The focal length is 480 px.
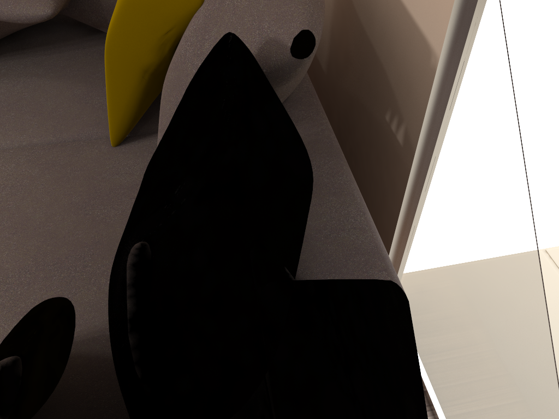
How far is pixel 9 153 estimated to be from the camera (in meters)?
1.43

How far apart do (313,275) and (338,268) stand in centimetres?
5

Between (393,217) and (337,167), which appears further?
(393,217)

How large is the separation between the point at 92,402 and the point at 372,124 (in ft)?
3.51

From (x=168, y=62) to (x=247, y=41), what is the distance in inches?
17.9

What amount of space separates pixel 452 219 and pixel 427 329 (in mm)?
411

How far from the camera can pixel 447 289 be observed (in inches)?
49.2

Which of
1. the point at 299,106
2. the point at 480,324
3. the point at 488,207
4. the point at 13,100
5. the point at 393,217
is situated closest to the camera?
the point at 488,207

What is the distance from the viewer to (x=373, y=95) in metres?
1.45

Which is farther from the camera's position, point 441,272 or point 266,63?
point 441,272

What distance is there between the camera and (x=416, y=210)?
1.34m

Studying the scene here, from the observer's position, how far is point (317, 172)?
106 cm

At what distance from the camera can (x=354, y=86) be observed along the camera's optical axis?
5.31 feet

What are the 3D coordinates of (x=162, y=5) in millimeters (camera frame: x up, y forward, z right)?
(517, 1224, -295)

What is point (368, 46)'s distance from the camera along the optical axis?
143cm

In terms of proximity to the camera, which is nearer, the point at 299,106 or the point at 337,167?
the point at 337,167

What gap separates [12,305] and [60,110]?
74cm

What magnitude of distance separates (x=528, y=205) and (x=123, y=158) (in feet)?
3.47

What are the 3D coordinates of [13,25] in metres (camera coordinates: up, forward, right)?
(0.58, 1.54, -0.84)

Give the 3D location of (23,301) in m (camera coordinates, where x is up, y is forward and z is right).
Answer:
(-0.20, 1.05, -0.55)

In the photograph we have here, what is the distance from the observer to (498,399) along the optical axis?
1079mm

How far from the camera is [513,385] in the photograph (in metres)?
1.01

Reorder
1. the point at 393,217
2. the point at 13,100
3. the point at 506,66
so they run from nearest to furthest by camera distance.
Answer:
the point at 506,66 < the point at 393,217 < the point at 13,100
